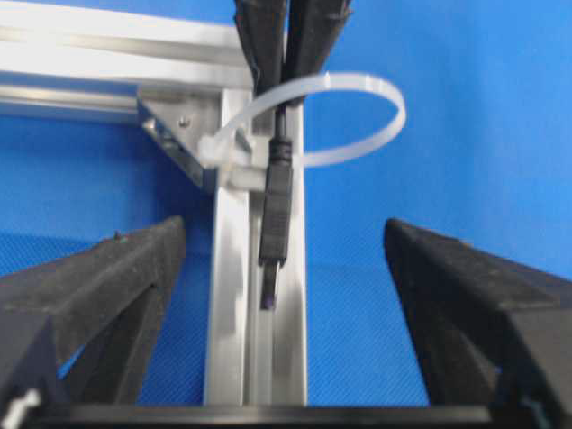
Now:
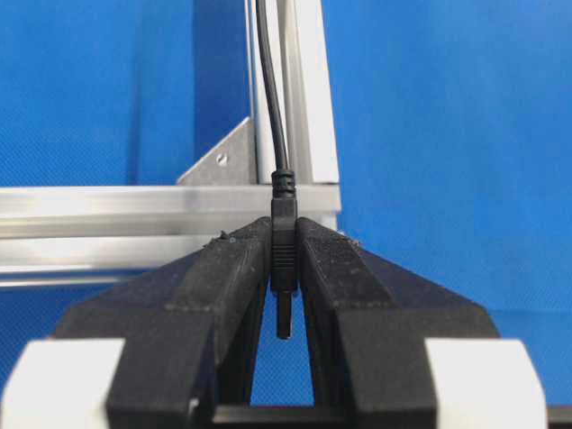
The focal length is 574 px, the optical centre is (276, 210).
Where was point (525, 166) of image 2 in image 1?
out of view
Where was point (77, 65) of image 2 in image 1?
out of view
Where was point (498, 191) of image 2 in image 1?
out of view
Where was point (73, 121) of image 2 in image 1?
out of view
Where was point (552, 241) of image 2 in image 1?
out of view
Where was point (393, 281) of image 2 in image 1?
on the gripper
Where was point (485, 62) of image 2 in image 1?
out of view
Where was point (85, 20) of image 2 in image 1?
out of view
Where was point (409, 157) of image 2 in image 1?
out of view
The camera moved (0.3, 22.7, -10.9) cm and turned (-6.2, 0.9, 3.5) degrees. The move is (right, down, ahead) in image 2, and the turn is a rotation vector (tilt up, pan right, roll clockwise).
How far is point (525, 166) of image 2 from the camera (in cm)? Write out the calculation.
Same point in image 1: out of view, so can't triangulate
Depth by eye ~ 26.5 cm
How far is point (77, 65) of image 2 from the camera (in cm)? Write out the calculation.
Same point in image 1: out of view, so can't triangulate
Depth by eye ~ 24.8 cm
